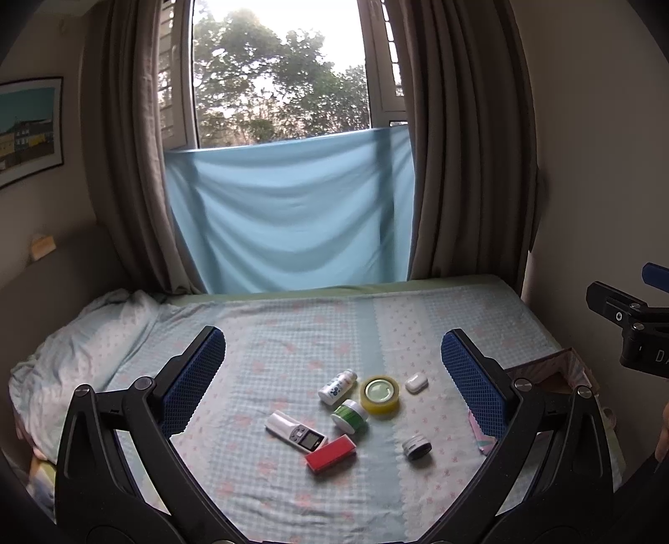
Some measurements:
> How far from the white bottle @ (337,387) is the green-banded jar @ (349,415), in metres? Round it. Tell me briefly.
Around 0.10 metres, point to point.
> Find the distance between the red box @ (330,453) and the camera. [metres] Round it. Answer in a sentence.
It's about 0.42 metres away.
> Quick one: depth of the white bottle @ (337,387), in metres? Round it. Tell me briefly.
0.58 metres from the camera.
> Quick one: depth of the white remote @ (296,432), in metres? Round it. Tell me briefly.
Close to 0.49 metres.
